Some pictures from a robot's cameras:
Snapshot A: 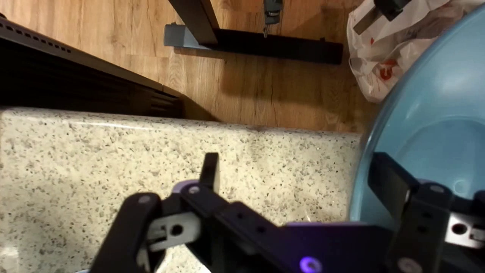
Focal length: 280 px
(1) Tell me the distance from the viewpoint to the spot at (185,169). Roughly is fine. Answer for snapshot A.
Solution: Somewhere near 29 cm.
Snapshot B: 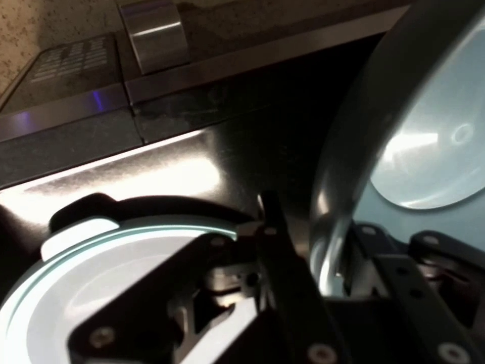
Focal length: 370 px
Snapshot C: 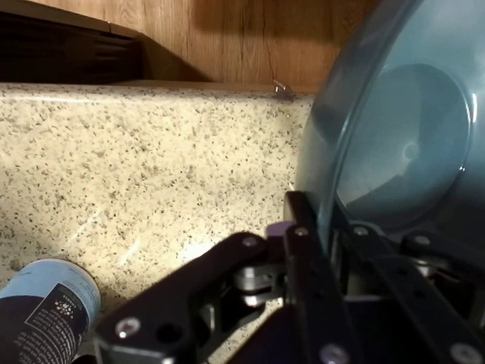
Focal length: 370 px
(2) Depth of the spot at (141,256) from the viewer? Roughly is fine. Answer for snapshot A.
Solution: I'd estimate 8 cm.
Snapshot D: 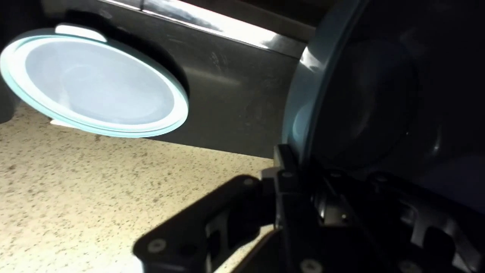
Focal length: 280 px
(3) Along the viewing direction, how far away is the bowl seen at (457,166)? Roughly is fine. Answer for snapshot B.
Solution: 21 cm, roughly.
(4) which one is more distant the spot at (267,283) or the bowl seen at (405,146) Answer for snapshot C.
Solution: The bowl seen at (405,146) sits farther back.
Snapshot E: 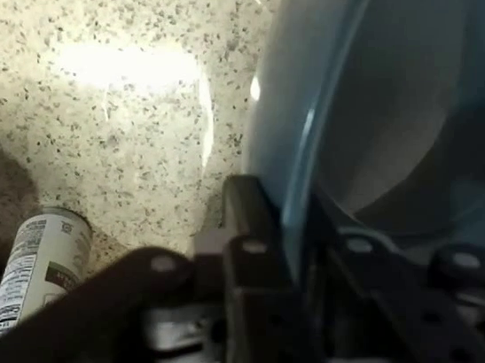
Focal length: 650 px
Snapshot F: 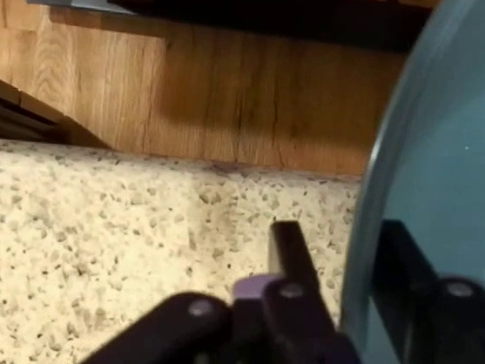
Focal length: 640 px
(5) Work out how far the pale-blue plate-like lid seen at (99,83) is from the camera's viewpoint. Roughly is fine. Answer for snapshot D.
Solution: It's 37 cm away.
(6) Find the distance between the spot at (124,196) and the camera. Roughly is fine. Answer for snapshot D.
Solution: The spot at (124,196) sits about 50 cm away.
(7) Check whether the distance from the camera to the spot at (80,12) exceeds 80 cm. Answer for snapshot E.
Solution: No
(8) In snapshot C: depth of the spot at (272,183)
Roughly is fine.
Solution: Estimated at 34 cm.
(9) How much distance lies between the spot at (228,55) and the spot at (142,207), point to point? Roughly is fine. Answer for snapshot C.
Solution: Straight line: 85 cm.
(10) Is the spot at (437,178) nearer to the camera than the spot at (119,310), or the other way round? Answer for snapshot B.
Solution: It looks like the spot at (119,310) is nearer.
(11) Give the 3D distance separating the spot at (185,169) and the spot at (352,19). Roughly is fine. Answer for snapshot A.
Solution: I'd say 99 cm.
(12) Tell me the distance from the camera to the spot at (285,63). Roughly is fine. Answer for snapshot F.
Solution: Somewhere near 111 cm.
